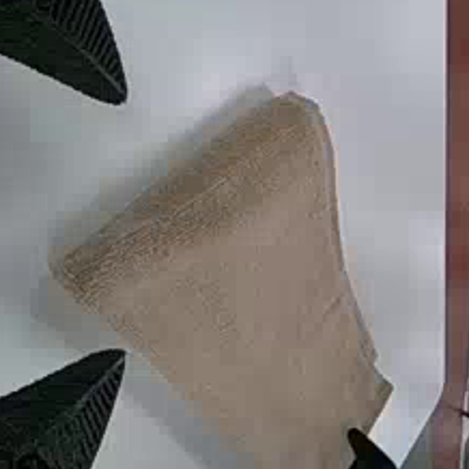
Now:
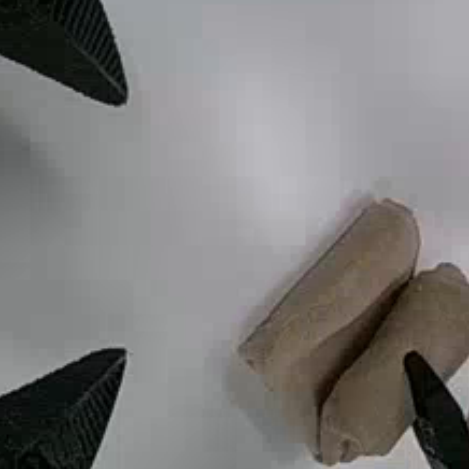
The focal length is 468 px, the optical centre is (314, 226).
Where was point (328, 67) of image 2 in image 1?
[286, 33]
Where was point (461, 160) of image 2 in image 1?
[427, 136]
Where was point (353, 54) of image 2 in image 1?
[313, 21]
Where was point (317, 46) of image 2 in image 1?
[274, 10]
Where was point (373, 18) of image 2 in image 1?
out of view
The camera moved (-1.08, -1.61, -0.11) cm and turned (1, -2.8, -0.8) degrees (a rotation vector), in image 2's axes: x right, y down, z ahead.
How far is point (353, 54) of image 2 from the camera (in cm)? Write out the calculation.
In image 1: (313, 21)
Lens distortion: small
Corrected for the turn = (313, 21) rotated by (-1, 2.8, 0.8) degrees = (339, 31)
Parallax in y = 31 - 54 = -23 px
Pixels from centre = 31 - 226 = -195 px
Depth = (focal length · move down - pixels from centre · move ahead) / parallax = (468 · (-1.61) - (-195) · (-0.11)) / (-23) = (-753.48 - 21.45) / (-23) = -774.93 / (-23) = 33.7 cm
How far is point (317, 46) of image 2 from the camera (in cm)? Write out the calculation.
In image 1: (274, 10)
Lens distortion: small
Corrected for the turn = (274, 10) rotated by (-1, 2.8, 0.8) degrees = (300, 20)
Parallax in y = 20 - 46 = -26 px
Pixels from centre = 20 - 226 = -206 px
Depth = (focal length · move down - pixels from centre · move ahead) / parallax = (468 · (-1.61) - (-206) · (-0.11)) / (-26) = (-753.48 - 22.66) / (-26) = -776.14 / (-26) = 29.9 cm
